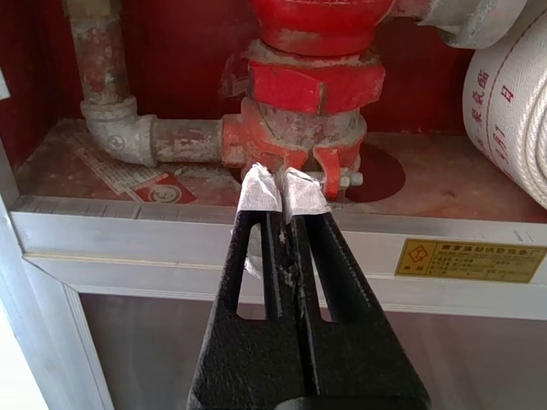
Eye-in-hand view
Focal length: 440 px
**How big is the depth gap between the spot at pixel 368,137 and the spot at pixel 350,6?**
Relative to the spot at pixel 350,6, the spot at pixel 368,137 is further back by 16.9 cm.

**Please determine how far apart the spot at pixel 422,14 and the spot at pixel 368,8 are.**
The Euclidean distance from the spot at pixel 422,14 to the spot at pixel 368,8 measures 4.1 cm.

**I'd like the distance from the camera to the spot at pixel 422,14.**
Looking through the camera, the spot at pixel 422,14 is about 27.2 cm away.

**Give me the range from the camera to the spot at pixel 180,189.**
From where the picture was taken, the spot at pixel 180,189 is about 34.2 cm away.

